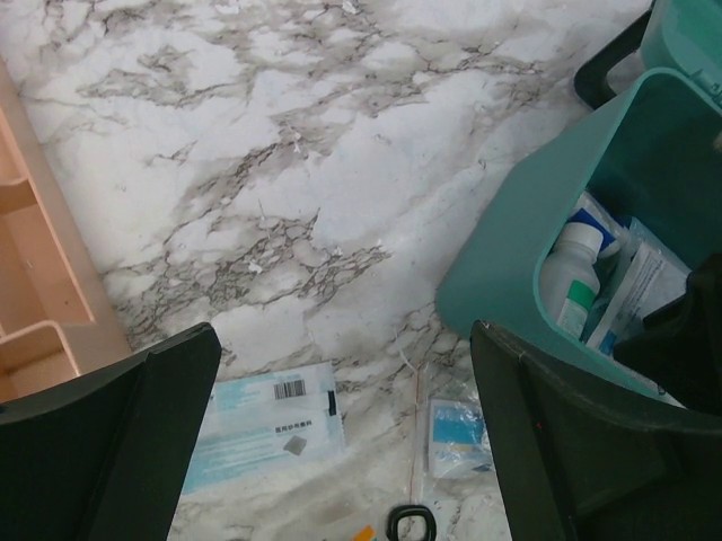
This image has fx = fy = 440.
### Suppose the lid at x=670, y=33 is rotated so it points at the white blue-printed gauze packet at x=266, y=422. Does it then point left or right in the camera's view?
left

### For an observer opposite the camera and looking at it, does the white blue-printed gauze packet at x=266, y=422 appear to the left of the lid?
no

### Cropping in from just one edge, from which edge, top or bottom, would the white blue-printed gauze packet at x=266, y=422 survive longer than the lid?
top

